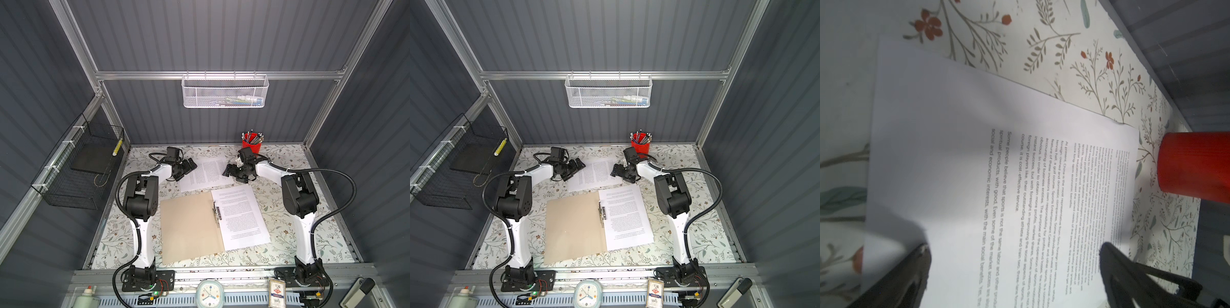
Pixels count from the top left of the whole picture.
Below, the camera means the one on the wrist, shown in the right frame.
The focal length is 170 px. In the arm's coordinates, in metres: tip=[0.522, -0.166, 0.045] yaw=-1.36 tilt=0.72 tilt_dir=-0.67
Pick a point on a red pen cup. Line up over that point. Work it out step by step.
Red pen cup: pixel (1207, 168)
Going straight down, the gripper lands at: (988, 232)
Offset right in the picture ~ 0.321 m
Offset up in the picture ~ 0.026 m
Picture right, in the arm's axes = (cos(yaw), sin(yaw)) = (cos(-1.36), sin(-1.36)) = (0.209, -0.978)
Picture up, in the arm's axes = (-sin(yaw), cos(yaw)) = (0.978, 0.209)
Move = offset right * picture right + offset up * picture up = 0.321 * (0.209, -0.978) + 0.026 * (0.978, 0.209) = (0.093, -0.309) m
New position = tip + move = (0.522, -0.166) + (0.093, -0.309) = (0.615, -0.475) m
Length of the move = sqrt(0.093**2 + (-0.309)**2) = 0.323 m
Lined up already (within 0.02 m)? 0.323 >= 0.02, so no
